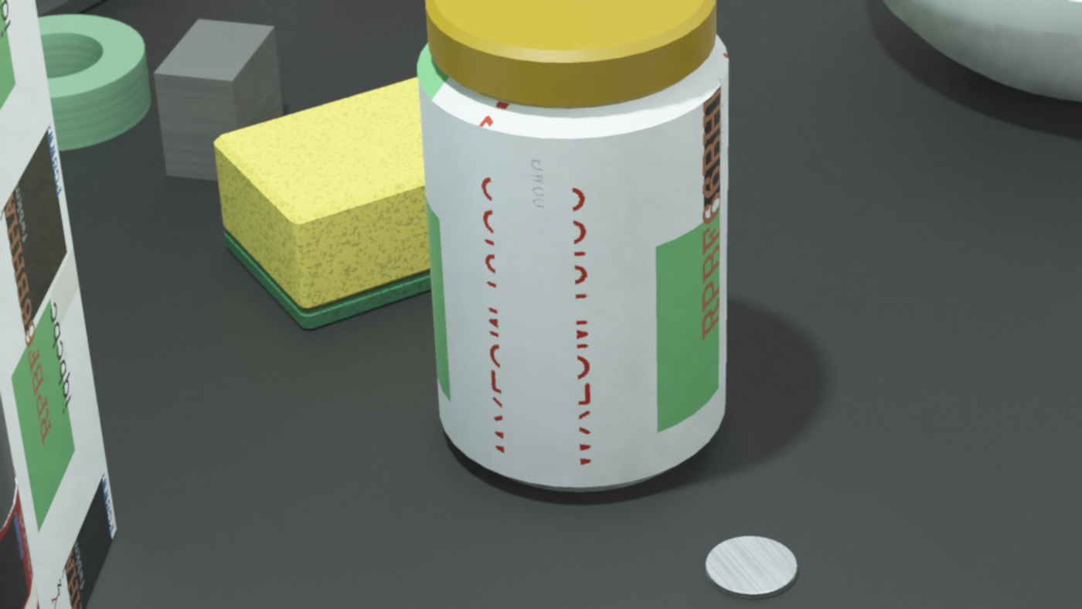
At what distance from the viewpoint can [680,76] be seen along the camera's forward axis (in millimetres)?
595

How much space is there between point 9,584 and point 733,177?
35.5 centimetres

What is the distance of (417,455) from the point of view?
666 millimetres

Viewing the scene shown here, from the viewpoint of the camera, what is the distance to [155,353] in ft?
2.33

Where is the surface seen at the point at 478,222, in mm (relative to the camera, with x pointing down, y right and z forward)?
(-19, -15, 610)

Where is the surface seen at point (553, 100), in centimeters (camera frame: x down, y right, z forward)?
(-4.7, 0.3, 58.7)

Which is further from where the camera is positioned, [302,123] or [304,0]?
[304,0]

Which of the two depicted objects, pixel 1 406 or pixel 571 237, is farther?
pixel 571 237

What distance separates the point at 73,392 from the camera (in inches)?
23.71

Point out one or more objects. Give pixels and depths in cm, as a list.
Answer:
- jar (576, 233): 60.2 cm

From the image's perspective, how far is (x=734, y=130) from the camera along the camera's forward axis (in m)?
0.81

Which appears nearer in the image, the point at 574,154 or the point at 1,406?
the point at 1,406

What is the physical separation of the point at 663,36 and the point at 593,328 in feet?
0.25

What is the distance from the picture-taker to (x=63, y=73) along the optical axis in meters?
0.84

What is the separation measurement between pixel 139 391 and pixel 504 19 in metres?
0.17

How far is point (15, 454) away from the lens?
0.56 metres

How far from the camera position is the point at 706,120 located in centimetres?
60.5

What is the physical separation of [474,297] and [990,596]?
0.470 feet
